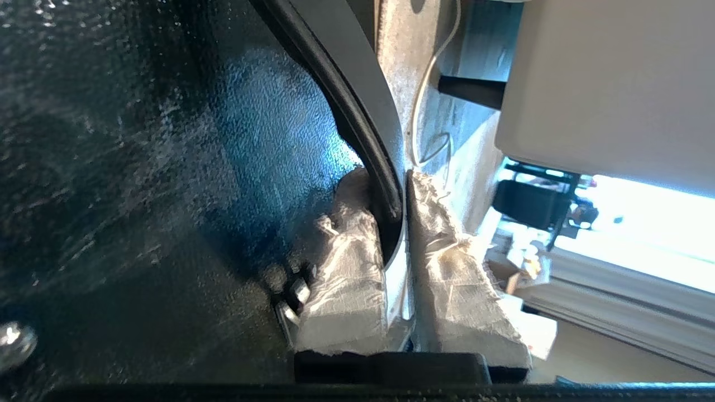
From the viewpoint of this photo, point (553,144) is 539 millimeters away.
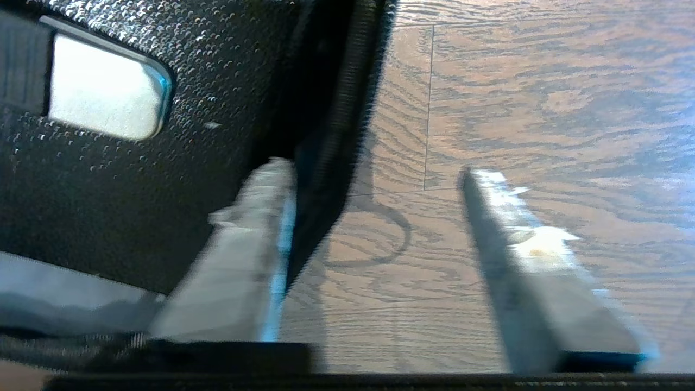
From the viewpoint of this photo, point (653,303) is 350 millimeters away.
